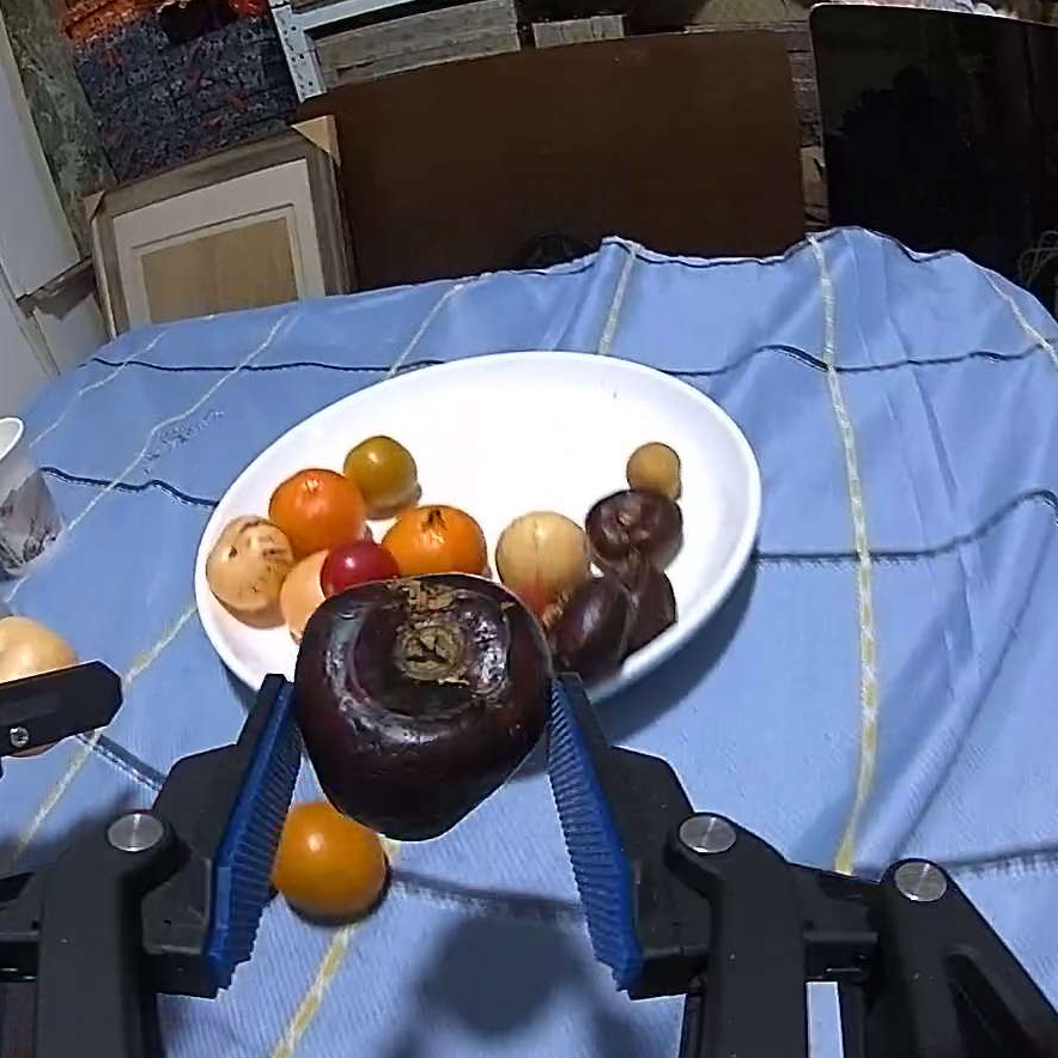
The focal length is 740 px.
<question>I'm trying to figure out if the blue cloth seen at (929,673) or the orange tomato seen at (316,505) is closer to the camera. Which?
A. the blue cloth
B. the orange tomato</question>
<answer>A</answer>
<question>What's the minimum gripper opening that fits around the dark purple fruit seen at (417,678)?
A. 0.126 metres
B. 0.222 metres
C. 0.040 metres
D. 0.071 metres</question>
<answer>C</answer>
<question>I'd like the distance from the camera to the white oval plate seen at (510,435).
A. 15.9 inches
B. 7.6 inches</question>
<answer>A</answer>
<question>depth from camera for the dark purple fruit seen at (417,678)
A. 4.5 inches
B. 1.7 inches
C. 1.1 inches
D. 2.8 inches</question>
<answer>A</answer>
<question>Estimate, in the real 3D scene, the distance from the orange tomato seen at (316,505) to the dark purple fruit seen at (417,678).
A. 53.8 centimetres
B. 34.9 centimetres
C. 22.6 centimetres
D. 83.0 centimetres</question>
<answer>C</answer>
